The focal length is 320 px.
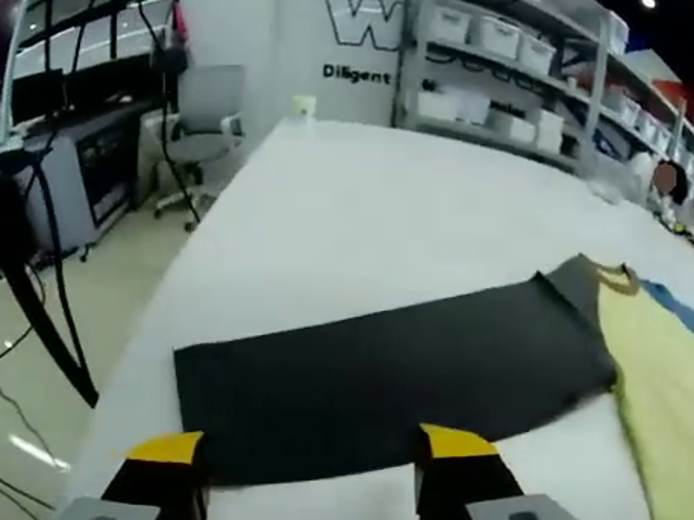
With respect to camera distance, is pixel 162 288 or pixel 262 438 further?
pixel 162 288

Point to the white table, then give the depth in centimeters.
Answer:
(356, 211), 37.7 centimeters

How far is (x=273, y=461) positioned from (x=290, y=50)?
2.620m

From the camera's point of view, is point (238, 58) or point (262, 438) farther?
point (238, 58)

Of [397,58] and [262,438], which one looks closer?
[262,438]

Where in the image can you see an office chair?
[197,128]

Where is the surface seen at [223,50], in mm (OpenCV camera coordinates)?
(-819, -1502, 1804)

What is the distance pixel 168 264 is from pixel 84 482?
5.205 ft

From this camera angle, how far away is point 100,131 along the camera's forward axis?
1.323 meters

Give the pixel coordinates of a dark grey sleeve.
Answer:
(387, 378)

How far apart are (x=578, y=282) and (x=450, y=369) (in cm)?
23.3

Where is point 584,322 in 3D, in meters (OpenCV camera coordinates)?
(0.227, 0.052, 0.241)

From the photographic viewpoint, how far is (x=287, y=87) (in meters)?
2.233

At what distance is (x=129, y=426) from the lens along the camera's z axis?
0.127 m

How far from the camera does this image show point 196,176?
1852 mm

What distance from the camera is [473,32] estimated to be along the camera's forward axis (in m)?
1.653

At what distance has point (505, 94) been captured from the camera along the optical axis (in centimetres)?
233.0

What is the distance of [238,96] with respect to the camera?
71.37 inches

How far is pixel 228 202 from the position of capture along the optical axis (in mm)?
363

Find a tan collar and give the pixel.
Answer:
[614,279]

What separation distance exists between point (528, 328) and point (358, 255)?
16.4 cm
